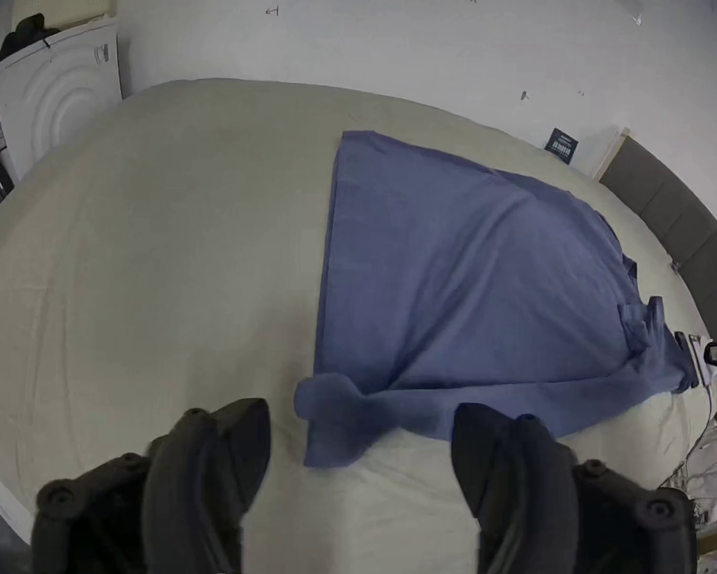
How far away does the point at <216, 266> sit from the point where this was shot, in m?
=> That's 0.217 m.
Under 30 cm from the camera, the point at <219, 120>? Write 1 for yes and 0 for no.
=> 0
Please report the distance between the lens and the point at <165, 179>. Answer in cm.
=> That's 28.1 cm.
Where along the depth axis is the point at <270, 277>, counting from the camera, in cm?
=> Depth: 22.2 cm.
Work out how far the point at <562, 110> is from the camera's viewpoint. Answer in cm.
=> Looks like 77.5 cm.
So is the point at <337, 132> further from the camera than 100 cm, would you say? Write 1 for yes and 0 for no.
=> 0
